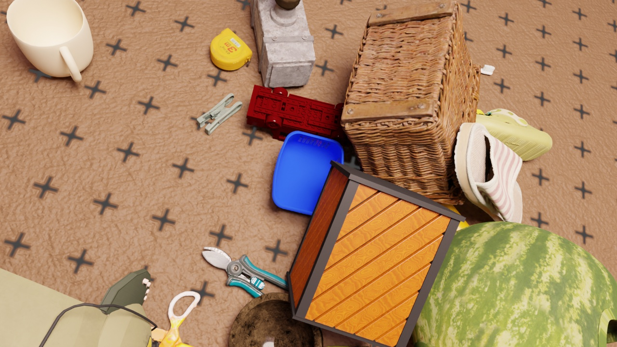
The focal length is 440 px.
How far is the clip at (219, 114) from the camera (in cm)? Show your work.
Edges: (198, 126), (234, 96)
Actual size ≈ 7.3 cm
Size in pixels = sqrt((234 - 198)^2 + (126 - 96)^2) = 47 px
Distance from the camera = focal length * actual size / size in pixels = 440 * 7.3 / 47 = 68.3 cm
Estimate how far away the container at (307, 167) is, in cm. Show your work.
Edges: (317, 135), (295, 212)
Actual size ≈ 11.8 cm
Size in pixels = sqrt((317 - 295)^2 + (212 - 135)^2) = 80 px
Distance from the camera = focal length * actual size / size in pixels = 440 * 11.8 / 80 = 64.9 cm
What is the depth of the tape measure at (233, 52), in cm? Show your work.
Edges: (214, 38), (242, 66)
Actual size ≈ 6.6 cm
Size in pixels = sqrt((242 - 214)^2 + (66 - 38)^2) = 40 px
Distance from the camera = focal length * actual size / size in pixels = 440 * 6.6 / 40 = 72.6 cm
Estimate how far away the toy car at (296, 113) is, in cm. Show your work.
Edges: (247, 113), (346, 139)
Actual size ≈ 16.2 cm
Size in pixels = sqrt((346 - 247)^2 + (139 - 113)^2) = 102 px
Distance from the camera = focal length * actual size / size in pixels = 440 * 16.2 / 102 = 69.9 cm
